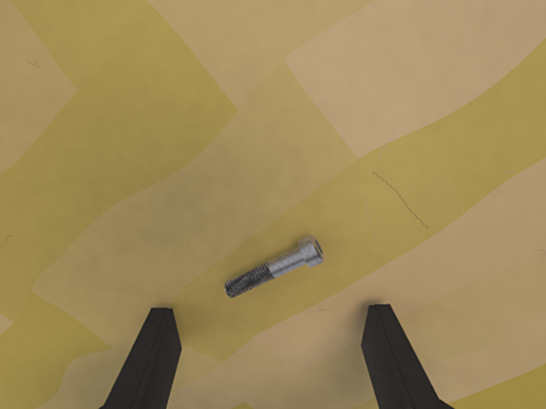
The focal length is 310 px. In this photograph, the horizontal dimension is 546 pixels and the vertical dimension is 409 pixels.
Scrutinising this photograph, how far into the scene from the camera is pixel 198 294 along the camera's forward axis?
111 mm

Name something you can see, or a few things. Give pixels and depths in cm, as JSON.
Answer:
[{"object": "bolt", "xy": [277, 267], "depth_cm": 9.7}]

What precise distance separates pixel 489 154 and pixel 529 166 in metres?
0.014

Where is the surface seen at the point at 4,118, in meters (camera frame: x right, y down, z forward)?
(-0.068, -0.022, 0.079)

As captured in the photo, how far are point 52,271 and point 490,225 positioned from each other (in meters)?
0.144

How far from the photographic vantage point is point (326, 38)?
0.072 m

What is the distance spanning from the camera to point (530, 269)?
0.362 ft

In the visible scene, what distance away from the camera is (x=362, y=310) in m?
0.118

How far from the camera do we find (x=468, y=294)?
0.116 meters

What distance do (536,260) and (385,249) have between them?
0.178ft

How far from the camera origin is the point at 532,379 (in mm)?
145

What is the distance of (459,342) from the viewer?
0.130m

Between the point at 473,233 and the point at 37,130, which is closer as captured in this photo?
the point at 37,130

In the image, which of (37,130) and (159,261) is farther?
(159,261)

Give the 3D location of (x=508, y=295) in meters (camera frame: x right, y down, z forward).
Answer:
(0.088, 0.034, 0.116)

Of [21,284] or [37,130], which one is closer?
[37,130]

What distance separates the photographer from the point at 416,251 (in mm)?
105

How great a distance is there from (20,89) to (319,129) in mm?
74
